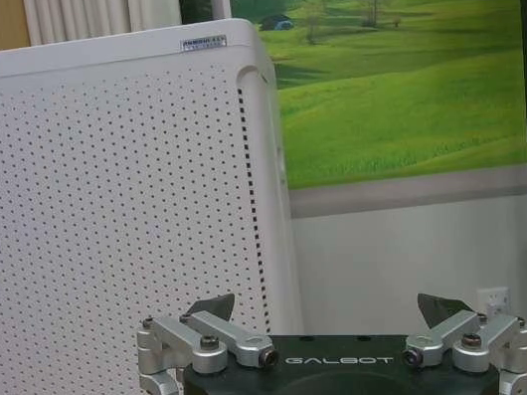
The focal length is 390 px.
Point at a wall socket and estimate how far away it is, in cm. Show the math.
Location: (491, 299)
Edges: (479, 303), (508, 301)
Size in the image = √((508 - 479)² + (303 - 301)²) = 29 px
Real size ≈ 8.2 cm
Depth = focal length × real size / size in the image = 390 × 8.2 / 29 = 110.3 cm
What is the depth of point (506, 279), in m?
1.110
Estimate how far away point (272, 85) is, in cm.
79.5
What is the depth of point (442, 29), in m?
1.050
